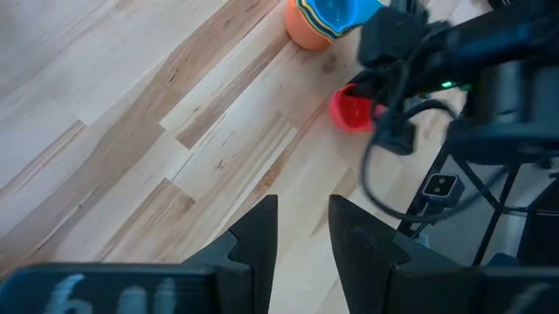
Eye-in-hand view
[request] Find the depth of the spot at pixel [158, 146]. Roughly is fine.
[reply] 31cm.
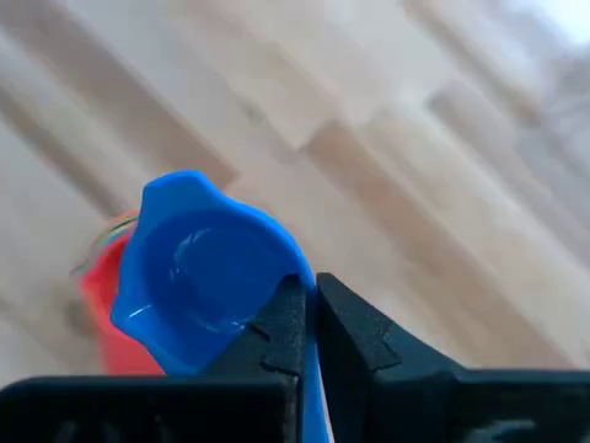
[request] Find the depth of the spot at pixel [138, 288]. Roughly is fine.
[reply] 11cm.
